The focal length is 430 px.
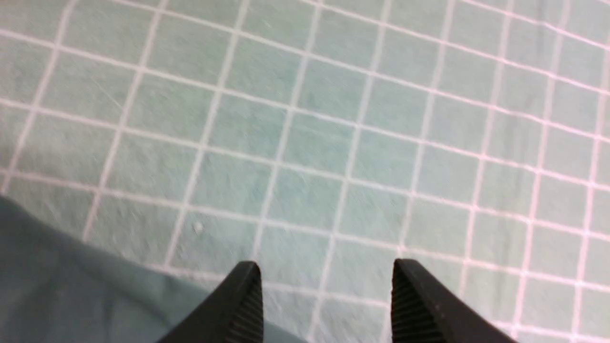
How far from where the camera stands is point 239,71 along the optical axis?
270 millimetres

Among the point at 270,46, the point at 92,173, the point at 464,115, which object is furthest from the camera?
the point at 464,115

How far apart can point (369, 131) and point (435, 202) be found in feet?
0.217

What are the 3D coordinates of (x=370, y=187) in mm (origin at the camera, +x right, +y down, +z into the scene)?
(37, 5, 283)

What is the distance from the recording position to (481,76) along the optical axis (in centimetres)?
31.5

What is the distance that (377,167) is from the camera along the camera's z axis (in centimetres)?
28.6

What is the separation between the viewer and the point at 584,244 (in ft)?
1.046

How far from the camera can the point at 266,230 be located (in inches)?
10.33

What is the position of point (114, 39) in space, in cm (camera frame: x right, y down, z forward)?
(-11.6, -8.2, 25.3)

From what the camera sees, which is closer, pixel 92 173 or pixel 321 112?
pixel 92 173

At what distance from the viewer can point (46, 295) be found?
228 millimetres

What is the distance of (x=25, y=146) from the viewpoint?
232mm

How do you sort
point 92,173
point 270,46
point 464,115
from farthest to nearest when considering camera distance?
1. point 464,115
2. point 270,46
3. point 92,173

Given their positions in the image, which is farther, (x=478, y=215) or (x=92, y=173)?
(x=478, y=215)

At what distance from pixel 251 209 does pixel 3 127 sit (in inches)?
5.48

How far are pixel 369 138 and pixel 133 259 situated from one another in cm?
16.2

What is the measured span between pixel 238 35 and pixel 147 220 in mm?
125

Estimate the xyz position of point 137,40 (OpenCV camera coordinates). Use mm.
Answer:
(-104, -82, 256)

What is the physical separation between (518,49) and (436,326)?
0.302m

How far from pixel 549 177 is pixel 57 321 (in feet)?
1.080

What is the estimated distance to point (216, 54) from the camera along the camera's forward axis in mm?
267

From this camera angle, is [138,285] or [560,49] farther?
[560,49]

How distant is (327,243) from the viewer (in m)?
0.271
